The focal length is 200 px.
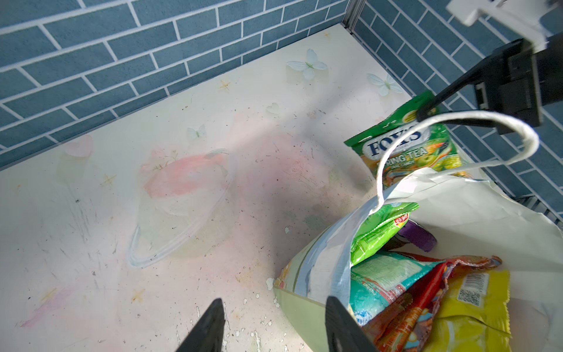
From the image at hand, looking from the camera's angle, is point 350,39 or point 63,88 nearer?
point 63,88

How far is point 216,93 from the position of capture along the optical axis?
19.23 inches

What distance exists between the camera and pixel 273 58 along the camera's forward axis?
55.2cm

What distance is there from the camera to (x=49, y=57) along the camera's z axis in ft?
1.022

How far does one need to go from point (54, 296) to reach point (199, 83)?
489mm

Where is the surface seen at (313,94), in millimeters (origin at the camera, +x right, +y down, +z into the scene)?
(104, -238, 532)

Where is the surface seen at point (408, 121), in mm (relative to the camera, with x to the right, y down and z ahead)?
(181, -85, 266)

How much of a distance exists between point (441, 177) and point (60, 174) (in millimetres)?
616

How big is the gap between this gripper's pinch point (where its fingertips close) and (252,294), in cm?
29.7

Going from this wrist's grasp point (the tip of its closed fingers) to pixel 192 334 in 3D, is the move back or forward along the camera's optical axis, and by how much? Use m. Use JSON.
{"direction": "back", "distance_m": 0.025}

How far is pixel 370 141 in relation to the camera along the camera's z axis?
299mm

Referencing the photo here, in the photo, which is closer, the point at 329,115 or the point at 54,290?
the point at 54,290

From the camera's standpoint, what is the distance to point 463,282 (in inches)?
8.83

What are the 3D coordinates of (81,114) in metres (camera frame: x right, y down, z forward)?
(-0.394, -0.143, 0.403)

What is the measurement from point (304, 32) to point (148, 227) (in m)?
0.653

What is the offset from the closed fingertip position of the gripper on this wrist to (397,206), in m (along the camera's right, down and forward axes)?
(0.155, -0.029, 0.153)

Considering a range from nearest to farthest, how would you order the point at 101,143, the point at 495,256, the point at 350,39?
the point at 495,256, the point at 101,143, the point at 350,39

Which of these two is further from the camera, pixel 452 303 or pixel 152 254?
pixel 152 254

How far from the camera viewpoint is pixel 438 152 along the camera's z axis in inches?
9.95

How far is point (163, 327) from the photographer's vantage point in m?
0.327

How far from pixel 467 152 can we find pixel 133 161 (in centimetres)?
89.5

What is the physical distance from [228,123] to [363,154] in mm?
307

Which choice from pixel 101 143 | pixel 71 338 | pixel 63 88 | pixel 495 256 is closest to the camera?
pixel 495 256

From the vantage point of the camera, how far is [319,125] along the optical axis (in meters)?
0.500

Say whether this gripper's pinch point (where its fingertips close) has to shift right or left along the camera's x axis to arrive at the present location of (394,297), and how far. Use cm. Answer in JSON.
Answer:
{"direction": "right", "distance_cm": 13.7}

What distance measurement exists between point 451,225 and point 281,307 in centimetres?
27.8

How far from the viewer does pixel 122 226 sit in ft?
1.201
